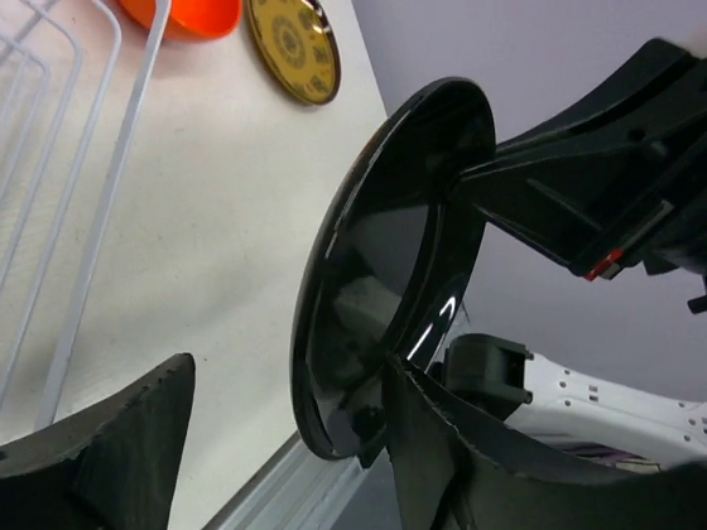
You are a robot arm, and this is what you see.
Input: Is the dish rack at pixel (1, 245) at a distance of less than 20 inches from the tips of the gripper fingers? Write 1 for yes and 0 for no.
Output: 1
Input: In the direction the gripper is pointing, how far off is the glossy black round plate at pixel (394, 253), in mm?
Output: about 73 millimetres
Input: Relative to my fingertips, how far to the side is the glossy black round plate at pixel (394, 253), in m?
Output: right by 0.044 metres
